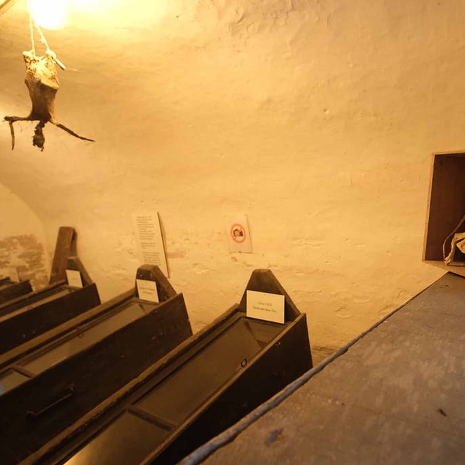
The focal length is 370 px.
How far back from the lens is the coffin glass panel seen at (208, 370)? [centimetres] No need to be exact. Format: JSON -> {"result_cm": 105}
